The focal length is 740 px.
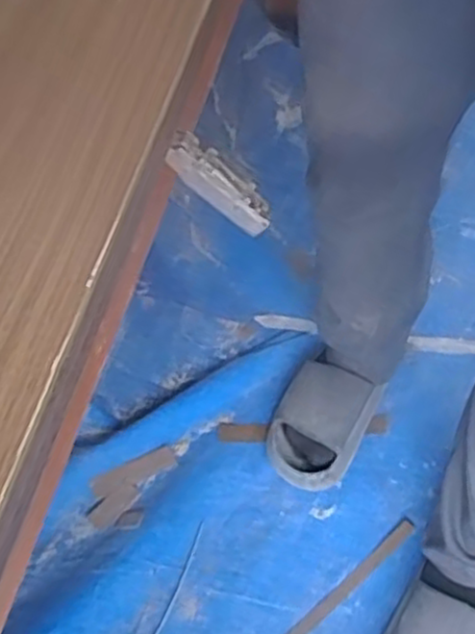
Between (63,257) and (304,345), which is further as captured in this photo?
(304,345)

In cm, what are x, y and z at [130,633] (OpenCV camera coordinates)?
(-12.5, 36.6, 84.0)

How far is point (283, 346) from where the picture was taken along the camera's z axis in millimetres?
1071

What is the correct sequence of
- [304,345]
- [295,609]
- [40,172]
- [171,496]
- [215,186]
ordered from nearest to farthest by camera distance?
1. [40,172]
2. [215,186]
3. [295,609]
4. [171,496]
5. [304,345]

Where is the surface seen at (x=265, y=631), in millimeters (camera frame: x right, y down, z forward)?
(32, 364, 828)

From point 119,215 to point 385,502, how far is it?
700 mm

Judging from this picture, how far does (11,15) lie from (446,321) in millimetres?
859

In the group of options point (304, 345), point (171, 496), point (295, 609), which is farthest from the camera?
point (304, 345)

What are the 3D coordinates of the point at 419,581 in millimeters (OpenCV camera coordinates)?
(204, 297, 798)

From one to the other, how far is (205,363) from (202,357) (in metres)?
0.01

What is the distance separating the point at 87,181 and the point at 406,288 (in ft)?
1.81

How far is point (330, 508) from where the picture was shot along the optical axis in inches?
36.43

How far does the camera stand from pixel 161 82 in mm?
388

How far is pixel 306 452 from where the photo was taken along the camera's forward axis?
936 millimetres

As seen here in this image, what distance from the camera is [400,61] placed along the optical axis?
1.799 feet

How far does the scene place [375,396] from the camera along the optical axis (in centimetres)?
99.0

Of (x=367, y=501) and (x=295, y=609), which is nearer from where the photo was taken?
(x=295, y=609)

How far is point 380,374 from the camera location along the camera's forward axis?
958mm

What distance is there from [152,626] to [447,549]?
0.35 metres

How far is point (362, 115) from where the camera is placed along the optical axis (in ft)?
1.96

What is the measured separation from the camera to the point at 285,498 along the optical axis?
0.94 meters

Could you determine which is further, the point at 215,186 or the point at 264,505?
the point at 264,505

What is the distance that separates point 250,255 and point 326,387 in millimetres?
316
